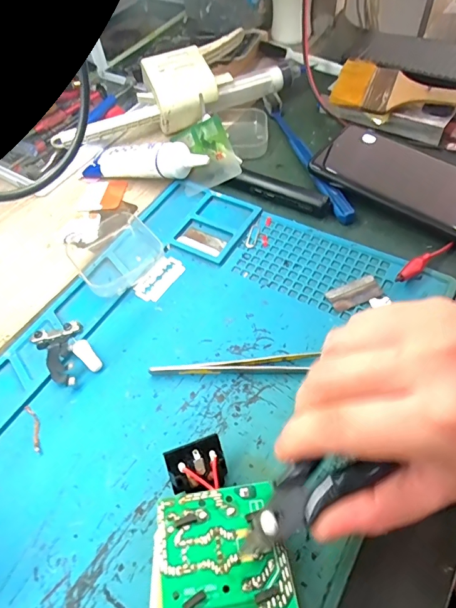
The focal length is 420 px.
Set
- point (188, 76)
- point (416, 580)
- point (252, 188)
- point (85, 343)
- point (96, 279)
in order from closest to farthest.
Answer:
point (416, 580), point (85, 343), point (96, 279), point (252, 188), point (188, 76)

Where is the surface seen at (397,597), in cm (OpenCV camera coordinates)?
(7.9, 13.8, 19.5)

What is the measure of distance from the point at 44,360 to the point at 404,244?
280 mm

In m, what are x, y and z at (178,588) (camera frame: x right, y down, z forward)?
(-0.021, 0.122, 0.179)

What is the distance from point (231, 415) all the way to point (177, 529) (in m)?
0.074

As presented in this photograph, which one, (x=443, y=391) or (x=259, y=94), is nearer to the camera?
(x=443, y=391)

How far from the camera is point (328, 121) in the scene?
0.422m

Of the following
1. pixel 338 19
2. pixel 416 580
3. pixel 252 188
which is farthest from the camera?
pixel 338 19

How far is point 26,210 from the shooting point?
383 millimetres

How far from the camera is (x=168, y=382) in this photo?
26.8 cm

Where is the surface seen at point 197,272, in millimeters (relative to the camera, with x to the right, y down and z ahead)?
(-23, -24, 320)

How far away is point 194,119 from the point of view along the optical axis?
1.370 ft

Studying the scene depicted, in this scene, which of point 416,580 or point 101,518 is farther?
point 101,518

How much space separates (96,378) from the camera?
27.4 centimetres

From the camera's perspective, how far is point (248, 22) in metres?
0.516

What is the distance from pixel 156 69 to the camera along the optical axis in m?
0.400

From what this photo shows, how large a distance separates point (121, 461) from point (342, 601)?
0.438 ft

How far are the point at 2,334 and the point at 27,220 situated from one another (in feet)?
0.383

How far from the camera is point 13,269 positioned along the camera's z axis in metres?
0.339

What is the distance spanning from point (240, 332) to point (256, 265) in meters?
0.062

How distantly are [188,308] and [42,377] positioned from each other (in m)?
0.107

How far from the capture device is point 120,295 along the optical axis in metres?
0.307
